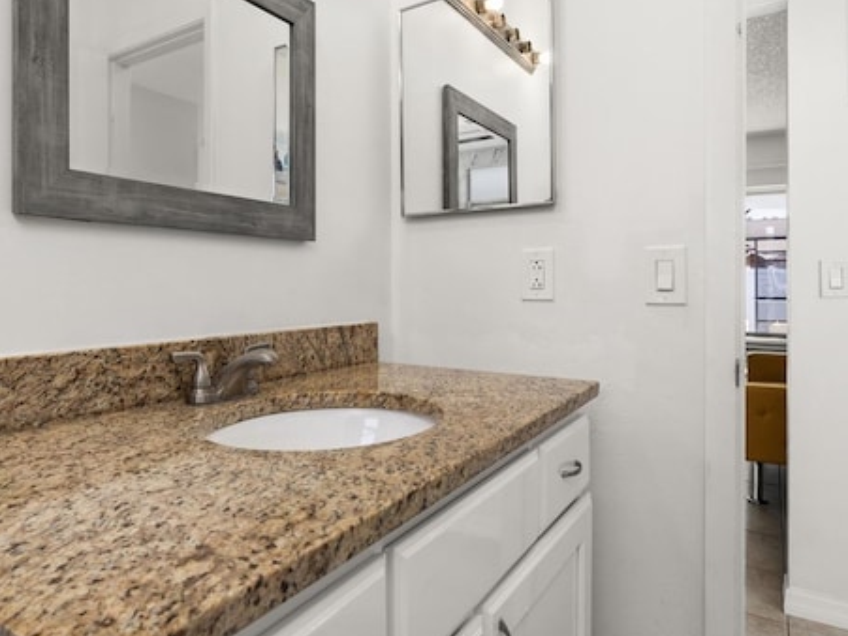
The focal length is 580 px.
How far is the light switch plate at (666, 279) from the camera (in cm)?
126.6
